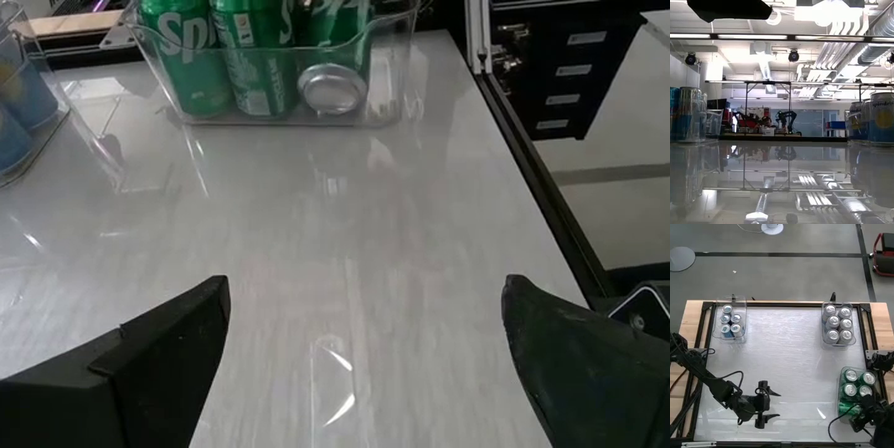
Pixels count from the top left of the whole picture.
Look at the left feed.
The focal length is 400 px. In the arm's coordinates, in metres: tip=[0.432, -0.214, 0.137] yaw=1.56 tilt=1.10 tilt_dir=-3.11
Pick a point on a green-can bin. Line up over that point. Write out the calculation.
Green-can bin: pixel (391, 62)
Where the gripper would land: (372, 444)
Error right in the image: about 0.037 m
Error up in the image: about 0.296 m
Image right, in the arm's axes = (cos(yaw), sin(yaw)) = (cos(1.56), sin(1.56)) = (0.011, 1.000)
Image up, in the arm's axes = (-sin(yaw), cos(yaw)) = (-1.000, 0.011)
Move = error right * image right + error up * image up = 0.037 * (0.011, 1.000) + 0.296 * (-1.000, 0.011) = (-0.296, 0.040) m
Goal = tip + move = (0.432, -0.214) + (-0.296, 0.040) = (0.136, -0.174) m
Length of the move = sqrt((-0.296)^2 + 0.040^2) = 0.299 m
Lined up before moving (within 0.02 m)? 0.299 >= 0.02, so no
